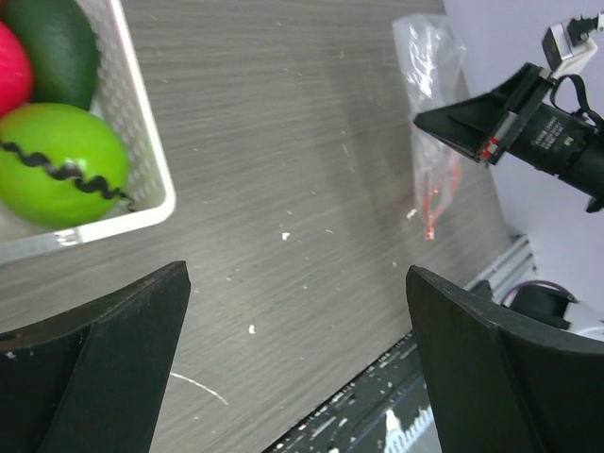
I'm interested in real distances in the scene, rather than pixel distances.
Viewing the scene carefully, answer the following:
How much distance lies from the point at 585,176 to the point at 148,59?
0.428 metres

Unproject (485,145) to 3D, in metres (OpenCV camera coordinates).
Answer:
(0.182, -0.082, 0.364)

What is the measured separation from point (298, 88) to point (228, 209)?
18.4 cm

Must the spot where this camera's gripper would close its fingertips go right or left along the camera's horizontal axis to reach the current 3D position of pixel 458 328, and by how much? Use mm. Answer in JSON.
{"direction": "right", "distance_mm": 45}

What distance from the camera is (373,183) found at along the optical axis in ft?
1.683

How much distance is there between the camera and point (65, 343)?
7.1 cm

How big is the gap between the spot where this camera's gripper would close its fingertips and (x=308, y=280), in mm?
280

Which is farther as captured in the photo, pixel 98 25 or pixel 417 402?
pixel 417 402

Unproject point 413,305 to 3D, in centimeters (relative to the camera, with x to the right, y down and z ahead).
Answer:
(4.2, 2.9, 13.8)

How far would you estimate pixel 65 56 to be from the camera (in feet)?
0.836

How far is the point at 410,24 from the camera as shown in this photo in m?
0.408

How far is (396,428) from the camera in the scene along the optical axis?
1.567ft

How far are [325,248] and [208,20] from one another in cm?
28.3

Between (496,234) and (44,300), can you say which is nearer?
(44,300)

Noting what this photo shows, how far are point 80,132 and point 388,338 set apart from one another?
0.421 metres

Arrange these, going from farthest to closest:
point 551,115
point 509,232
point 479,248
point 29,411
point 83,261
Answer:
1. point 509,232
2. point 479,248
3. point 551,115
4. point 83,261
5. point 29,411

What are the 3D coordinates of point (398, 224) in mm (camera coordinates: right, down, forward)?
(140, -6, 536)

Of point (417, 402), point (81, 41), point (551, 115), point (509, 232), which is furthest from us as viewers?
point (509, 232)

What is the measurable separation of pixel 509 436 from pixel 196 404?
313 millimetres

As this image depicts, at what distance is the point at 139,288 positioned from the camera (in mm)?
110

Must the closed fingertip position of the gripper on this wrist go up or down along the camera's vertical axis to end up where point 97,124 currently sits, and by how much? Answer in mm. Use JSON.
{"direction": "up", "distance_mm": 86}

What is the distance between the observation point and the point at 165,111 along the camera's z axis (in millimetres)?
350

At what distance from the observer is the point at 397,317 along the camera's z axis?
510 mm

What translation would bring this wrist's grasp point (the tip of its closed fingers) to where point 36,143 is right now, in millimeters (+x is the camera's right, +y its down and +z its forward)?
(-153, -66, 64)

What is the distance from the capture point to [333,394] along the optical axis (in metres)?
0.429

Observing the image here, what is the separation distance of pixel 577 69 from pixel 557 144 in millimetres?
88

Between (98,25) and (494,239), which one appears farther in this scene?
(494,239)
